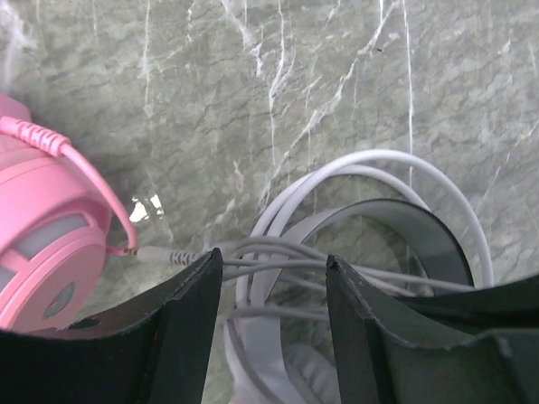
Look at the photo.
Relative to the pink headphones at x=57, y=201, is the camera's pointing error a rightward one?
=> yes
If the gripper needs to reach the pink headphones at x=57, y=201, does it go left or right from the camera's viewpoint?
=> left
